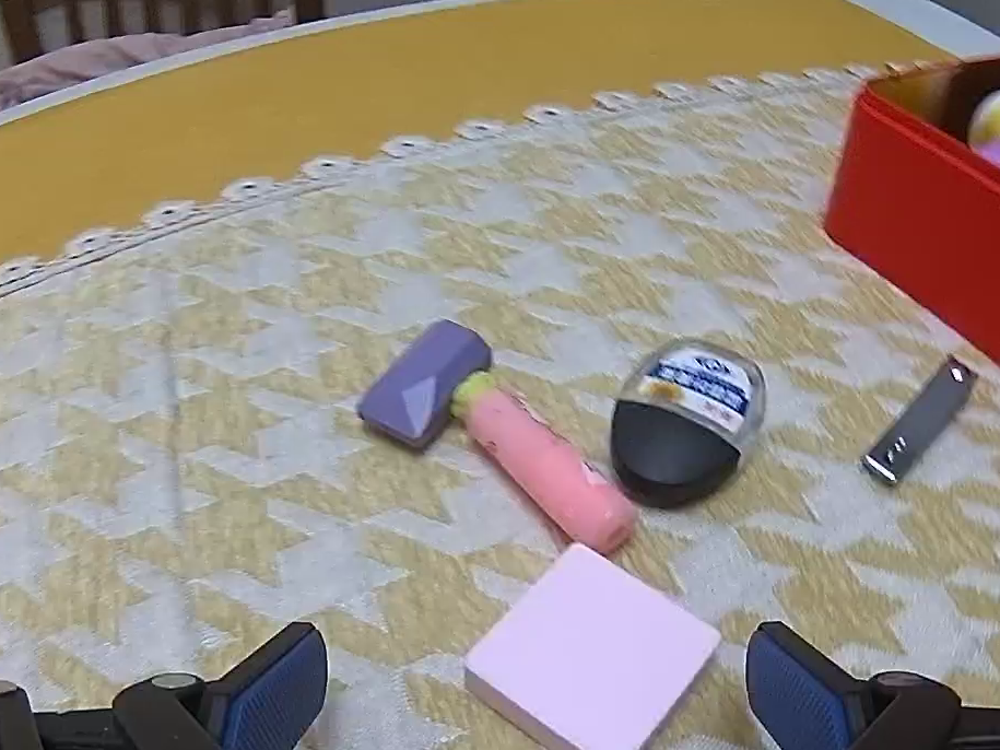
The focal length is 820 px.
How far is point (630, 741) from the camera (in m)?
0.157
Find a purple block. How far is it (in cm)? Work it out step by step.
Location: (426, 390)
Edge pixels: (384, 435), (472, 330)
Span in the image = √((472 − 384)² + (435 − 330)²) = 137 px
Physical span ≈ 3.9 cm
Depth = focal length × physical span ÷ span in the image = 820 × 3.9 ÷ 137 = 23.3 cm
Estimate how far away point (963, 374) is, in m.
0.237
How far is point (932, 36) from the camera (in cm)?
50.8
